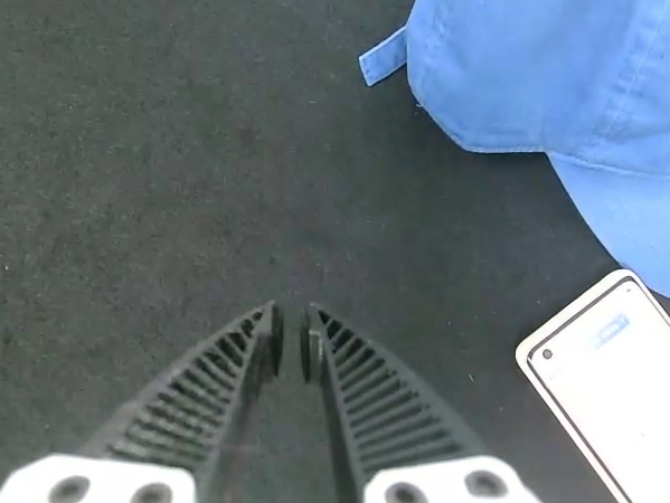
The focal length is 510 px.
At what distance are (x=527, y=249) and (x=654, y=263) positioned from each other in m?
0.062

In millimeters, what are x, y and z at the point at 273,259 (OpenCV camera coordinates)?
(-30, 4, 245)

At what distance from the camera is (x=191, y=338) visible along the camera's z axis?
0.241m

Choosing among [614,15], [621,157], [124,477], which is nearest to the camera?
[124,477]

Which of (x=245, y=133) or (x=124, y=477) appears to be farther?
(x=245, y=133)

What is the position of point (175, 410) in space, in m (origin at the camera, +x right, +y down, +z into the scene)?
(-0.029, 0.029, 0.092)

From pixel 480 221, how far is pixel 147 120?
6.76 inches

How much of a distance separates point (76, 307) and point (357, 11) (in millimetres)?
201

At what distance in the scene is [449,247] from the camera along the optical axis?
0.820 ft

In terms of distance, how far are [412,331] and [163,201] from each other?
0.136 meters

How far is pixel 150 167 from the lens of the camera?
24.6cm

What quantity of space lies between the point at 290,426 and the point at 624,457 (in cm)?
15.8

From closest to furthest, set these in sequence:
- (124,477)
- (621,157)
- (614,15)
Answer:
(124,477), (614,15), (621,157)

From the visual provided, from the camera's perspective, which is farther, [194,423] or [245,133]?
[245,133]

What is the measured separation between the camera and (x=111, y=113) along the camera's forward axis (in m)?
0.247

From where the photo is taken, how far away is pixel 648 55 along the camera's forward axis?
17.6 cm

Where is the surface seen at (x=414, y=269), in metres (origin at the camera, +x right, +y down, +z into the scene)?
(0.039, 0.009, 0.248)

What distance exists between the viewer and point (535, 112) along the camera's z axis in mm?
213

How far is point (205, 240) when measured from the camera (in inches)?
9.62

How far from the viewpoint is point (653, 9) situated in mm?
164

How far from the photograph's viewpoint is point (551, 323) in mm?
249

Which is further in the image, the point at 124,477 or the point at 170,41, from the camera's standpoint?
the point at 170,41

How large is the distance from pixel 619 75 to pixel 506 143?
0.054 meters
